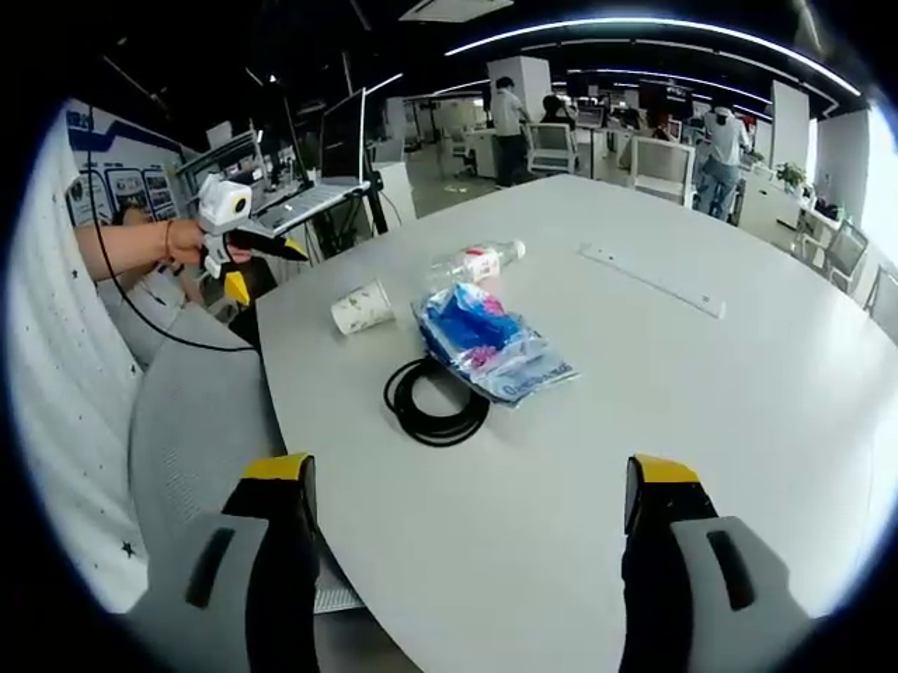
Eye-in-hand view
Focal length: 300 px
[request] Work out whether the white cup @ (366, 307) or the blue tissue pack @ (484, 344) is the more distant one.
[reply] the white cup
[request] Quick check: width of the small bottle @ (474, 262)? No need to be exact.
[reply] Close to 6 cm.
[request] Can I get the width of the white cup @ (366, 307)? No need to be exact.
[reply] Roughly 5 cm.
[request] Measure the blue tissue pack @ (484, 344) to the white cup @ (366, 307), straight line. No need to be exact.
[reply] Looks like 18 cm.
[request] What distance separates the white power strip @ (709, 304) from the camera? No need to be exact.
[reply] Close to 36 cm.
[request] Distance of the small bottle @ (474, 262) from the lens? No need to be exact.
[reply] Close to 45 cm.
